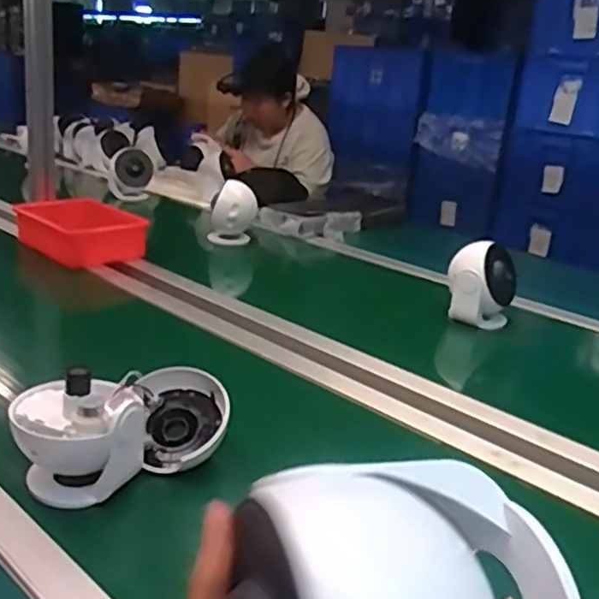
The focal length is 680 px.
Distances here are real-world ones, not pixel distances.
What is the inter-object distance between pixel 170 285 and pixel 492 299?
0.55m

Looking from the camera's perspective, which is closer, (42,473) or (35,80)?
(42,473)

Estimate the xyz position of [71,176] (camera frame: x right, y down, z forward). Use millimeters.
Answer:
(-777, -418, 2266)

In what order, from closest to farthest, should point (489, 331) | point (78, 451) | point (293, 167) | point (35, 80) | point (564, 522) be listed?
1. point (78, 451)
2. point (564, 522)
3. point (489, 331)
4. point (35, 80)
5. point (293, 167)

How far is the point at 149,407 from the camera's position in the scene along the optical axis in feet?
2.36

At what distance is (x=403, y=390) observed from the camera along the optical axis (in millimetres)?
853

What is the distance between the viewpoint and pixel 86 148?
221.1 centimetres

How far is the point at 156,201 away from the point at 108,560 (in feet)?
5.22

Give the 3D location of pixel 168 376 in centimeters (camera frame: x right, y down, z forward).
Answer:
(-14.4, 8.4, 73.7)

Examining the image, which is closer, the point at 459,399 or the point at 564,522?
the point at 564,522

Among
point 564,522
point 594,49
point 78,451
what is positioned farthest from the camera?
point 594,49

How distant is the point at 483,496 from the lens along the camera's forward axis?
274 millimetres

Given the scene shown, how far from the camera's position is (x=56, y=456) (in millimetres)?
592

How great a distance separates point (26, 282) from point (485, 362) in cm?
85.8

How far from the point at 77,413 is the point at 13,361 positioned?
59.9 cm

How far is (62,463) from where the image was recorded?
60.3cm

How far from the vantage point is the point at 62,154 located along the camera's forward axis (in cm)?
224.0

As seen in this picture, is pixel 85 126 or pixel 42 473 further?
pixel 85 126

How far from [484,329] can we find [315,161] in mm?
1172

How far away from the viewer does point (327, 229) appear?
1.61 meters

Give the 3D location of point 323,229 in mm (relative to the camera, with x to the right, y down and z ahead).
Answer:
(55, -166, 1609)

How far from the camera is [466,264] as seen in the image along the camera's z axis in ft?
3.69

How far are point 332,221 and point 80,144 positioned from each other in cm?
104.1
